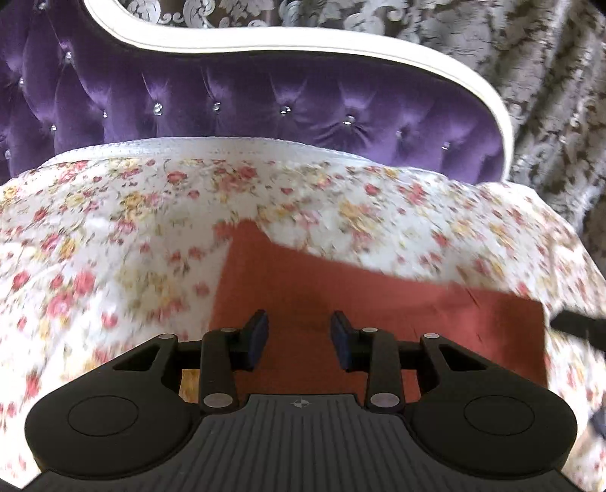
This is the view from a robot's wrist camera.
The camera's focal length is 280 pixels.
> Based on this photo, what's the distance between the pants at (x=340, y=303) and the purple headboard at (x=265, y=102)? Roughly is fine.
Somewhere around 31 cm.
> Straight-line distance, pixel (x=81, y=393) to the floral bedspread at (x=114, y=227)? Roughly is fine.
~23 cm
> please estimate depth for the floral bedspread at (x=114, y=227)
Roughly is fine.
Looks like 24 cm.
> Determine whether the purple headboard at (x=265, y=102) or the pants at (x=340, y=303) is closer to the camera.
The pants, it seems.
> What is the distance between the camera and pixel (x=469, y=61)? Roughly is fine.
35 cm.
